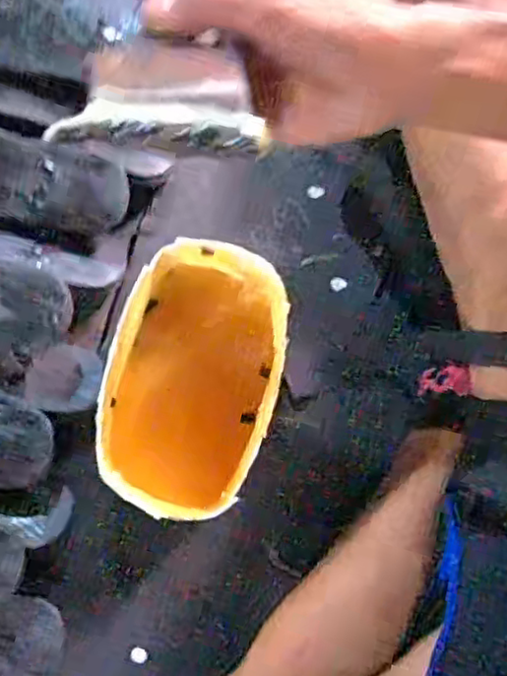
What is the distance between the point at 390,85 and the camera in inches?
13.66

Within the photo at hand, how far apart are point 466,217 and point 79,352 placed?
32.2cm

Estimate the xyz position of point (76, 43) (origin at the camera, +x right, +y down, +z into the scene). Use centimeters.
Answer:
(-15.3, -24.8, 55.3)

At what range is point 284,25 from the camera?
32.1cm

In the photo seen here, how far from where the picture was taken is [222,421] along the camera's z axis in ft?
1.655

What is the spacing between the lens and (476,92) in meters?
0.353

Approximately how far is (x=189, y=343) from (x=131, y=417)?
0.239 ft

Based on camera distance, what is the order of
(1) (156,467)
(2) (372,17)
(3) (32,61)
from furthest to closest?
(3) (32,61) > (1) (156,467) > (2) (372,17)

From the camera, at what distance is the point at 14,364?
0.523 m

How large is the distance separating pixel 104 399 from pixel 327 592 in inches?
8.88

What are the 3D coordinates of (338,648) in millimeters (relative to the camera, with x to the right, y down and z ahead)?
(59, 224, 458)

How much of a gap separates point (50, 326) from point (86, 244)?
0.076m

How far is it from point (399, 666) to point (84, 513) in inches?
10.24

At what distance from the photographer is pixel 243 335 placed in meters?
0.507

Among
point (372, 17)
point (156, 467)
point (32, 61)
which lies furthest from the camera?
point (32, 61)

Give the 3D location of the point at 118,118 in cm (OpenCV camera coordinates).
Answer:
(-6.1, -9.6, 28.9)

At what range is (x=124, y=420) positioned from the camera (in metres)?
0.486

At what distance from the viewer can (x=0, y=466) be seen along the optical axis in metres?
0.497

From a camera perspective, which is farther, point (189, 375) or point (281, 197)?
point (281, 197)

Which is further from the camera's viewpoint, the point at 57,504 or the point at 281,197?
the point at 281,197

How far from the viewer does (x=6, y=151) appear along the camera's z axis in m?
0.534

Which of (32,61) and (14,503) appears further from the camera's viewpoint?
(32,61)

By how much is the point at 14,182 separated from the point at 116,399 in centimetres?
20.7
